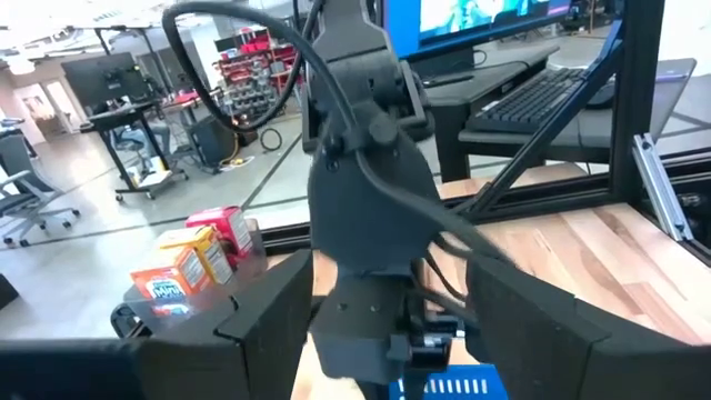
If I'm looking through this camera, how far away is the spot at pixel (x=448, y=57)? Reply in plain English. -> The spot at pixel (x=448, y=57) is at a depth of 102.7 centimetres.
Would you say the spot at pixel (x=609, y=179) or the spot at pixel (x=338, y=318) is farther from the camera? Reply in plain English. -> Out of the spot at pixel (x=609, y=179) and the spot at pixel (x=338, y=318), the one further from the camera is the spot at pixel (x=609, y=179).
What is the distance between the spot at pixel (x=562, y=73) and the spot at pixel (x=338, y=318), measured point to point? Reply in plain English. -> The spot at pixel (x=562, y=73) and the spot at pixel (x=338, y=318) are 103.7 centimetres apart.
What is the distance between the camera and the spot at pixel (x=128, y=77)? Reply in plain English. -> Relative to the camera, the spot at pixel (x=128, y=77) sits at a depth of 366.4 centimetres.
